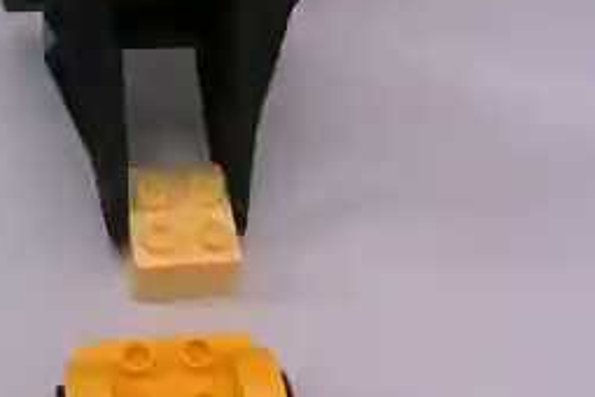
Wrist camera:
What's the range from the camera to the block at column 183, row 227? Roughly 11.0 in
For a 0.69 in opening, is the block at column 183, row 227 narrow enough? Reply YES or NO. NO
